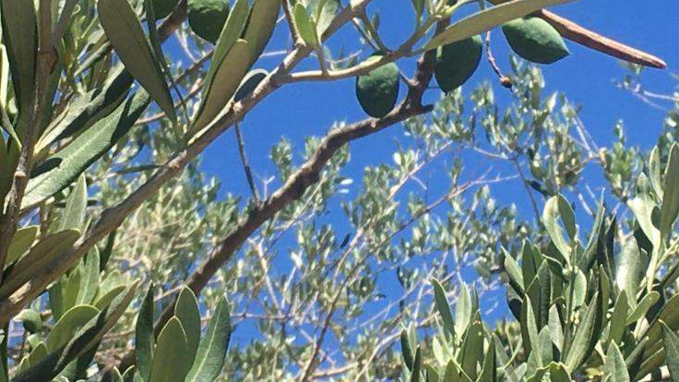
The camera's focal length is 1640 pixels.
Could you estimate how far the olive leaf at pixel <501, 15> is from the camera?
436 mm
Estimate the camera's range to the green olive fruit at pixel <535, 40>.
500 mm
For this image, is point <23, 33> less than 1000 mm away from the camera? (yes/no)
Yes
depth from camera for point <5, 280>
482 mm
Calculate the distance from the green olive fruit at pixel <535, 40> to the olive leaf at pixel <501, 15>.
67 mm
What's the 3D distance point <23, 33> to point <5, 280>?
75 mm
